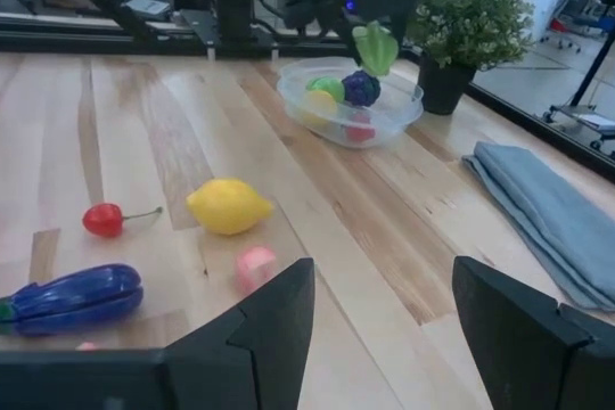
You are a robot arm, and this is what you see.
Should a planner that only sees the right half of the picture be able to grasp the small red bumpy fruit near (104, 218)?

no

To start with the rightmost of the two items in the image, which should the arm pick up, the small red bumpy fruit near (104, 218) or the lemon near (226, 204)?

the lemon

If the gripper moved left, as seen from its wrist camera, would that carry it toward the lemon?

yes

